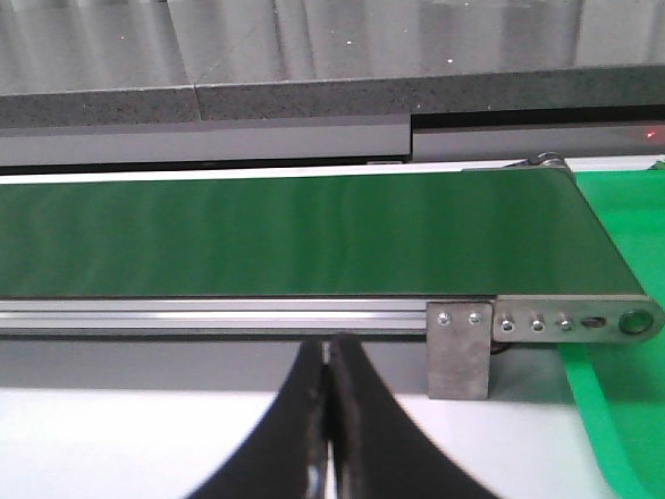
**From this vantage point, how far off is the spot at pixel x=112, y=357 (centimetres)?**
38.1 centimetres

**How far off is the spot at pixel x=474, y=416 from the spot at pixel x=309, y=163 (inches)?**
14.7 inches

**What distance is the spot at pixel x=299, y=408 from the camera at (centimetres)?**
8.6 centimetres

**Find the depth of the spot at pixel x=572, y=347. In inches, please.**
12.2 inches

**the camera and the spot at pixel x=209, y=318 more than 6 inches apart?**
yes

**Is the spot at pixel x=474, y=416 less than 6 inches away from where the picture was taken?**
no

